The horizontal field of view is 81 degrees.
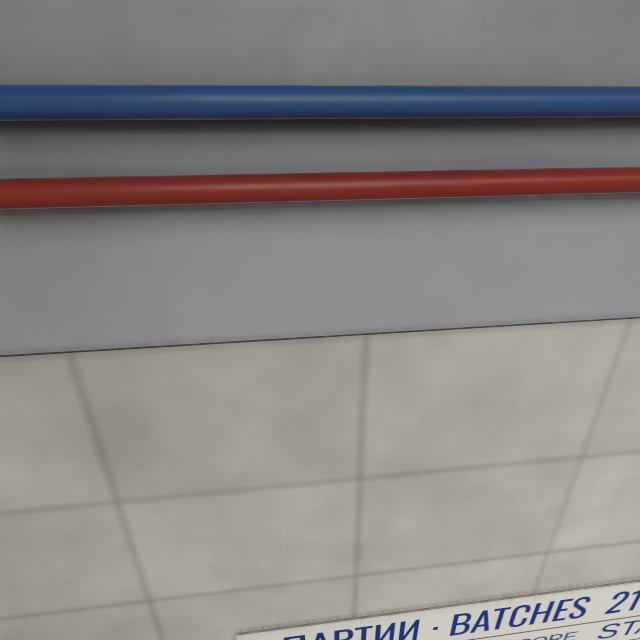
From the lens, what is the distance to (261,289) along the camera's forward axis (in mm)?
364

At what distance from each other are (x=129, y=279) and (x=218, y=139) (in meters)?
0.150

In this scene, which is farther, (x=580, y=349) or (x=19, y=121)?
(x=580, y=349)

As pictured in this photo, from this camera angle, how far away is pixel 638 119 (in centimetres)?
33.9

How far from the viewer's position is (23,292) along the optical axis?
341mm

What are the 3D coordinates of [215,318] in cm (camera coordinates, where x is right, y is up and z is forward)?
(-10.4, 0.1, 37.1)

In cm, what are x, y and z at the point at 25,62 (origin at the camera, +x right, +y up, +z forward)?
(-21.7, 19.0, 27.5)

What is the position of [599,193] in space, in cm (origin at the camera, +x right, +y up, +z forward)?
(24.7, 11.2, 33.0)

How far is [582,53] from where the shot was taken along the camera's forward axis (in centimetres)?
31.2

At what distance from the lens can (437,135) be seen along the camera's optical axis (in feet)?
1.068

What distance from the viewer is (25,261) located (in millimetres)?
330

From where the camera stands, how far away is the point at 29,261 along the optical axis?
33.1 cm

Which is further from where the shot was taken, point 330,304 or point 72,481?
point 72,481

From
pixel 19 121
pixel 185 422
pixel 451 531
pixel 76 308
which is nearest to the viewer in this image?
pixel 19 121

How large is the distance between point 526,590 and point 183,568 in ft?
1.807

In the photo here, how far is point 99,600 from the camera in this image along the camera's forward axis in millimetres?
514

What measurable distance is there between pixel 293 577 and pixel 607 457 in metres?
0.470

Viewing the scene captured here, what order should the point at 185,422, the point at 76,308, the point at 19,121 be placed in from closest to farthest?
1. the point at 19,121
2. the point at 76,308
3. the point at 185,422

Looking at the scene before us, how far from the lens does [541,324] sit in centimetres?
41.1

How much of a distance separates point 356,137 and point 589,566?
2.467 feet

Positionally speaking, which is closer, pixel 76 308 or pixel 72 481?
pixel 76 308

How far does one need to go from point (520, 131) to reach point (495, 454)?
0.378 metres

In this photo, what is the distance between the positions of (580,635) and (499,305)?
2.369 ft
